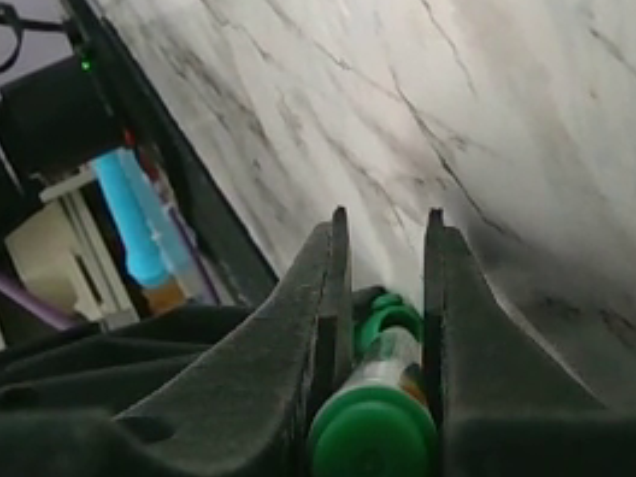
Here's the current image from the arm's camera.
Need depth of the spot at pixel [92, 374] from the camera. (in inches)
8.7 in
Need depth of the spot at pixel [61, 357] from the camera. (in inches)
10.0 in
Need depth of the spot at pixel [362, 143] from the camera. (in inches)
7.0 in
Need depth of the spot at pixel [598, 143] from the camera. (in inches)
3.8 in
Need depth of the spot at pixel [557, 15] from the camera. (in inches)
3.6 in
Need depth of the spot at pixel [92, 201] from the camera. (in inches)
116.4 in
